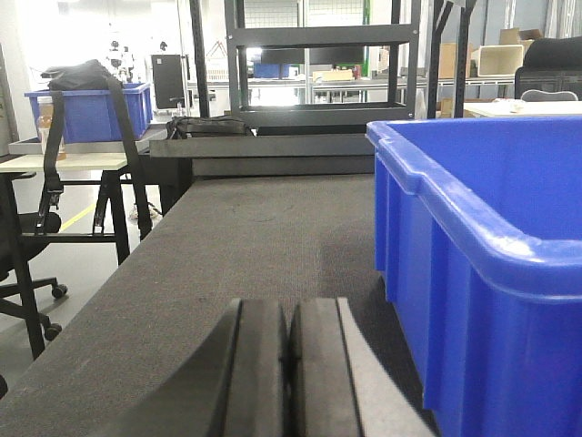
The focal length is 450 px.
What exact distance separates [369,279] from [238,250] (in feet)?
0.599

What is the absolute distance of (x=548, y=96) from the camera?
2.668 meters

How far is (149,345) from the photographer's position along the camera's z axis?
0.406 meters

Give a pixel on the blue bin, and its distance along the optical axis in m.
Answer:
[481,273], 0.177 m

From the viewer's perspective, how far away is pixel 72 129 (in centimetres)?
131.1

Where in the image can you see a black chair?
(35,247)

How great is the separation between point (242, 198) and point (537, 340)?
0.661 metres

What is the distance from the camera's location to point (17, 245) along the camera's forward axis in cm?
128.7

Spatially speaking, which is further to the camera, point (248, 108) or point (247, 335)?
point (248, 108)

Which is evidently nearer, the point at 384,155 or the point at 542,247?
the point at 542,247

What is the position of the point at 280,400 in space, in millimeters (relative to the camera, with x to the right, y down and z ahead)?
(0, 32, 72)

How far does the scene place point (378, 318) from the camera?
1.412 ft

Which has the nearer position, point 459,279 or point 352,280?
point 459,279

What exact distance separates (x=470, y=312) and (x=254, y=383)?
0.552 feet

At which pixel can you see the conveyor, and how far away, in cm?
(237, 228), 67.8 cm

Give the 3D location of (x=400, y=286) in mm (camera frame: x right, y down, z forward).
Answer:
(103, 75, 387)

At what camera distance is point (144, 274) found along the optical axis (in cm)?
54.5

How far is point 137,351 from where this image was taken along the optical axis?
0.398 m

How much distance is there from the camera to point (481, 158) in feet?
1.580

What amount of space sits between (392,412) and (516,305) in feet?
0.439
